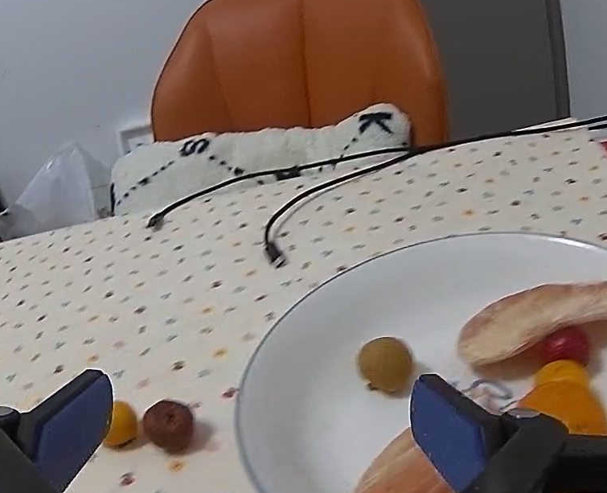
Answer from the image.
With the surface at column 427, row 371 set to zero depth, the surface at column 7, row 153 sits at 153.7 centimetres.
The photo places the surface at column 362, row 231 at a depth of 44.2 centimetres.
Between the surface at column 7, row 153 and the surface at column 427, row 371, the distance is 190.0 centimetres.
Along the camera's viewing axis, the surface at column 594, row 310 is 25.1 centimetres out.
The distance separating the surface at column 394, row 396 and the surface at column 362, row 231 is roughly 18.3 centimetres.
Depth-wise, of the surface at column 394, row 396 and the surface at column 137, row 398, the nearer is the surface at column 394, row 396.
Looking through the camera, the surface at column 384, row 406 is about 27.5 centimetres away.
